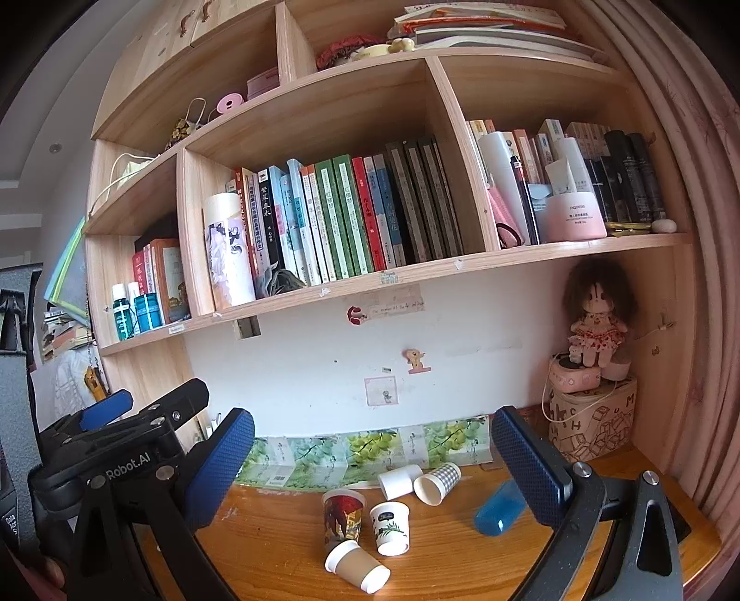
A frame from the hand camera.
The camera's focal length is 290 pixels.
farther target (the surface at (388, 113), the surface at (443, 453)): The surface at (443, 453).
the surface at (551, 356) depth from viewpoint: 563 millimeters.
shallower of the surface at (535, 379) and the surface at (410, 249): The surface at (410, 249).
viewer distance to the surface at (191, 187): 335 millimeters.
the surface at (226, 103) camera range: 366 millimeters.
the surface at (191, 187) to the surface at (443, 453) straight line: 757 millimeters.
measured distance the surface at (551, 356) to the surface at (388, 113): 600 millimeters.
distance between the surface at (535, 379) and the surface at (410, 249): 422 millimeters.
